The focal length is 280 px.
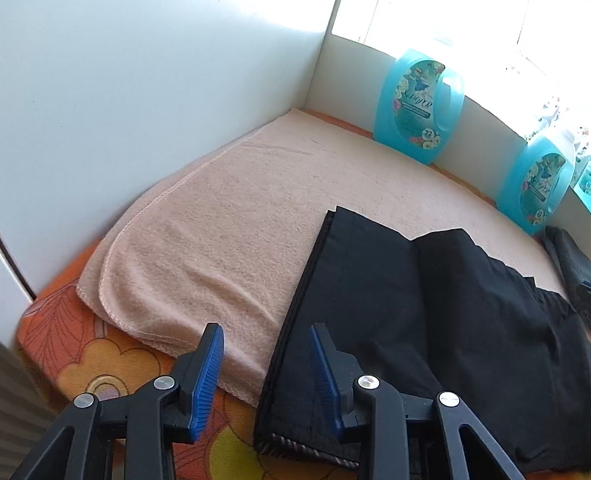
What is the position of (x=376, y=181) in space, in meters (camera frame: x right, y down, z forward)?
(0.098, -0.070, 0.318)

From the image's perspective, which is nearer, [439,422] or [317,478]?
[439,422]

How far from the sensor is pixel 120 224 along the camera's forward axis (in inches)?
6.15

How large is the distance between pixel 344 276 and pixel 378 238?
60 millimetres

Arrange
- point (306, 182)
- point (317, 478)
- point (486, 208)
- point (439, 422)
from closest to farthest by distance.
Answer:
point (439, 422)
point (317, 478)
point (306, 182)
point (486, 208)

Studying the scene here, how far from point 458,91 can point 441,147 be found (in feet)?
0.377

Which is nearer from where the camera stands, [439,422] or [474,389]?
[439,422]

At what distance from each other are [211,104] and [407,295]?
231 millimetres

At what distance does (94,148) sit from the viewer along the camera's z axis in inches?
4.94

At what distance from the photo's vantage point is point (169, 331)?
0.112m

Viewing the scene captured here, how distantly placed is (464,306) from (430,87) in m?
0.390

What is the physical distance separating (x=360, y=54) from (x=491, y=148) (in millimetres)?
320

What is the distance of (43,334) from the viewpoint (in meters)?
0.093

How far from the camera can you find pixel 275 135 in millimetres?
339

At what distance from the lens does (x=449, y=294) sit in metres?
0.172

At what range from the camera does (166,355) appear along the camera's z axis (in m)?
0.113

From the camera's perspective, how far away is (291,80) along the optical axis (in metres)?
0.396

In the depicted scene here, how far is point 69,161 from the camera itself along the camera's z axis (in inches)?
4.34

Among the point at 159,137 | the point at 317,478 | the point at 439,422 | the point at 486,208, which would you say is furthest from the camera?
the point at 486,208

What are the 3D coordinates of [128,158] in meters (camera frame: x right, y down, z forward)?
(-0.113, -0.058, 0.160)

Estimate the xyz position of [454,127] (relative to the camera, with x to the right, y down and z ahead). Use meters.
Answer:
(0.298, -0.210, 0.423)

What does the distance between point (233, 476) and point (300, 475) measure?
2.9cm

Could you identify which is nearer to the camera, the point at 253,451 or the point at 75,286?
the point at 253,451
